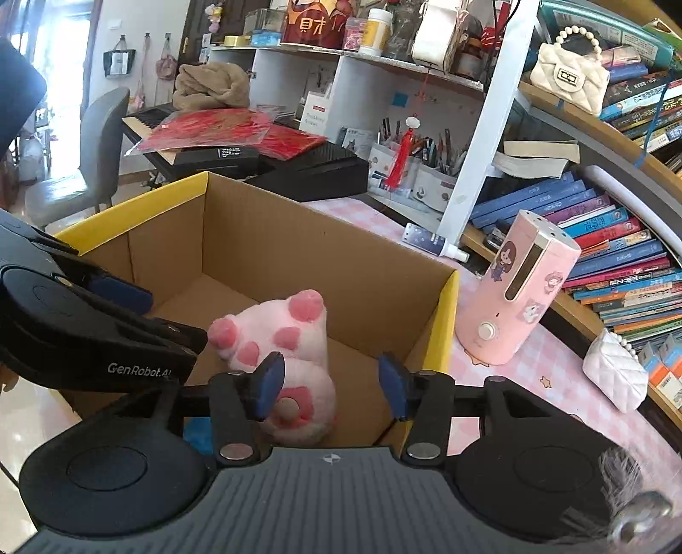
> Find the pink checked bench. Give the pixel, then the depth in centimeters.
column 550, row 384, 32.1 centimetres
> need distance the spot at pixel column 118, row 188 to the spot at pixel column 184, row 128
183.3 centimetres
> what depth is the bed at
not in the image
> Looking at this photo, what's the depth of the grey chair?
96.2 centimetres
